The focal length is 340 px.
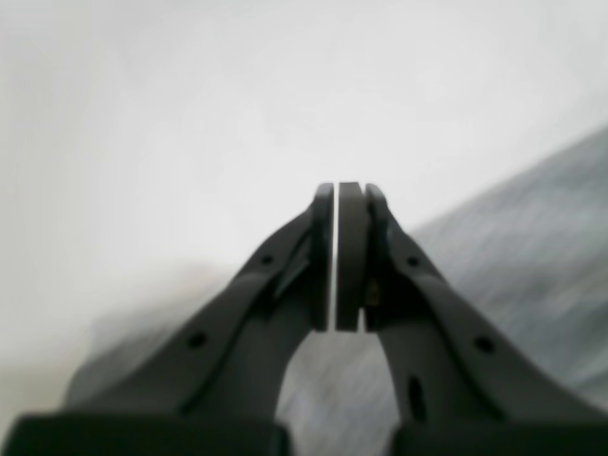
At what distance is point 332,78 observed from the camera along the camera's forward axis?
8.50 inches

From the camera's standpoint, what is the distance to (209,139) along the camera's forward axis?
0.748 ft

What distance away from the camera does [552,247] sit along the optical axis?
0.150m

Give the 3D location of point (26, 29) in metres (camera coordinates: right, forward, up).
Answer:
(-0.235, 0.318, 0.169)

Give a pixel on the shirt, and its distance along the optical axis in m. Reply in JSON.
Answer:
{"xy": [595, 266], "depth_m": 0.142}

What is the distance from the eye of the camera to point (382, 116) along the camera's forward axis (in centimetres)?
19.9

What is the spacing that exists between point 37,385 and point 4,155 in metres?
0.174

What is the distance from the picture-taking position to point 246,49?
24.0cm

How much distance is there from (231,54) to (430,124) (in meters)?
0.145

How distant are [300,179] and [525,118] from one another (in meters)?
0.128

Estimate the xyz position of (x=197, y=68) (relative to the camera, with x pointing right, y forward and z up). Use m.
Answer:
(-0.073, 0.248, 0.110)

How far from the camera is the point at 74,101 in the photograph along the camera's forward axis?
0.901ft

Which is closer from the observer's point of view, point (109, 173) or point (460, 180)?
point (460, 180)

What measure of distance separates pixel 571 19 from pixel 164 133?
0.855ft

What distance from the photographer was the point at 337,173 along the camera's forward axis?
19.6cm

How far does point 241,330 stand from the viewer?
6.8cm

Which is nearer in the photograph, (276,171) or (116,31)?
(276,171)

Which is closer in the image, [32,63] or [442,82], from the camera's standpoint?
[442,82]
